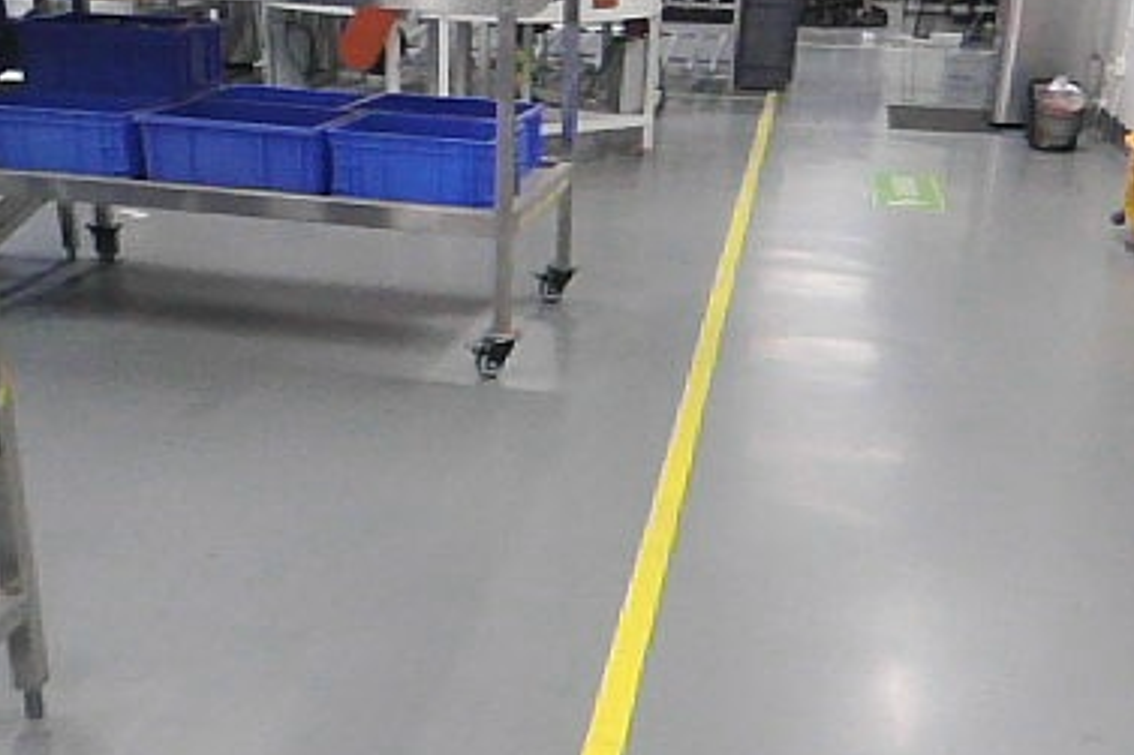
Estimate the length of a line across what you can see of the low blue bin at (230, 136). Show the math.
Physical size ≈ 47.4 cm
Edge pixels: (141, 128), (327, 145)
Size in the image = sqrt((327 - 141)^2 + (145 - 128)^2) = 187 px
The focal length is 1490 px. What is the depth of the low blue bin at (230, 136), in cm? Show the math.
Depth = focal length * physical size / size in the image = 1490 * 47.4 / 187 = 377.7 cm
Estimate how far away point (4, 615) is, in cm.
203.2
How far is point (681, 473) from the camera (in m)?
3.126
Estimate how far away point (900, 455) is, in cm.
327.2
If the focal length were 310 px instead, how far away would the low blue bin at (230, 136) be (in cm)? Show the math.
Depth = focal length * physical size / size in the image = 310 * 47.4 / 187 = 78.6 cm
